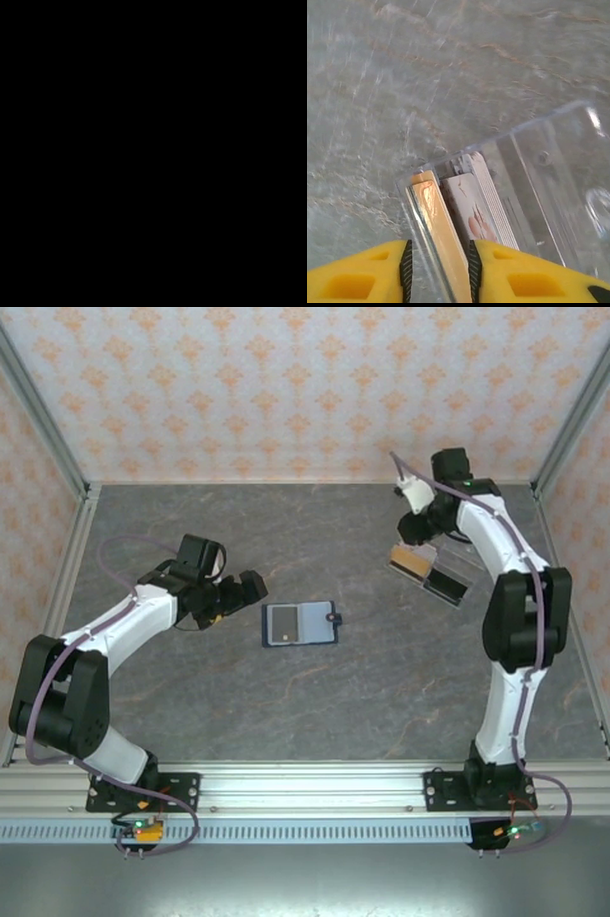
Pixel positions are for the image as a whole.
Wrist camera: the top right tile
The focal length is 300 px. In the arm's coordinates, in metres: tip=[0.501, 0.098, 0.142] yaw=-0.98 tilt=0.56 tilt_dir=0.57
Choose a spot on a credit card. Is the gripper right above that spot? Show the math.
Credit card: at (438, 224)
Where the gripper would land: (439, 218)
Offset right in the picture ≈ 0.000 m
Offset up in the picture ≈ -0.006 m
Picture right, in the arm's axes = (cos(yaw), sin(yaw)) = (cos(-0.98), sin(-0.98)) = (0.557, -0.830)
Picture up, in the arm's axes = (-sin(yaw), cos(yaw)) = (0.830, 0.557)
Move = offset right × picture right + offset up × picture up = 0.000 × (0.557, -0.830) + (-0.006) × (0.830, 0.557) = (-0.005, -0.003) m
New position = tip + move = (0.501, 0.098) + (-0.005, -0.003) = (0.496, 0.095) m
Length of the move = √((-0.005)² + (-0.003)²) = 0.006 m
Lined up (within 0.02 m)? 0.006 < 0.02, so yes
